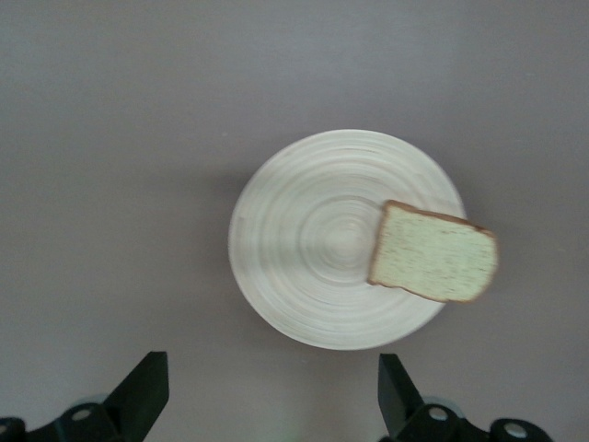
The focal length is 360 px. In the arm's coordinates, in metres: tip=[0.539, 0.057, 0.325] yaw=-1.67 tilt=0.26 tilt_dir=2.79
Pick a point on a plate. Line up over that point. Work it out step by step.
Plate: at (304, 230)
Where the gripper would land: (304, 194)
Error right in the image ≈ -0.001 m
Error up in the image ≈ -0.050 m
Image right, in the arm's axes = (cos(yaw), sin(yaw)) = (cos(-1.67), sin(-1.67)) = (-0.099, -0.995)
Image up, in the arm's axes = (-sin(yaw), cos(yaw)) = (0.995, -0.099)
Move = error right × image right + error up × image up = -0.001 × (-0.099, -0.995) + (-0.050) × (0.995, -0.099) = (-0.050, 0.006) m
Target = tip + move = (0.539, 0.057) + (-0.050, 0.006) = (0.489, 0.063) m
Distance to move = √((-0.050)² + 0.006²) = 0.050 m
Lined up before moving (within 0.02 m)? 0.050 ≥ 0.02, so no
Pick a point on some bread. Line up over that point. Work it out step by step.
Bread: at (434, 255)
Where the gripper would land: (304, 194)
Error right in the image ≈ 0.161 m
Error up in the image ≈ -0.069 m
Image right, in the arm's axes = (cos(yaw), sin(yaw)) = (cos(-1.67), sin(-1.67)) = (-0.099, -0.995)
Image up, in the arm's axes = (-sin(yaw), cos(yaw)) = (0.995, -0.099)
Move = error right × image right + error up × image up = 0.161 × (-0.099, -0.995) + (-0.069) × (0.995, -0.099) = (-0.085, -0.153) m
Target = tip + move = (0.539, 0.057) + (-0.085, -0.153) = (0.454, -0.096) m
Distance to move = √((-0.085)² + (-0.153)²) = 0.175 m
Lined up before moving (within 0.02 m)? 0.175 ≥ 0.02, so no
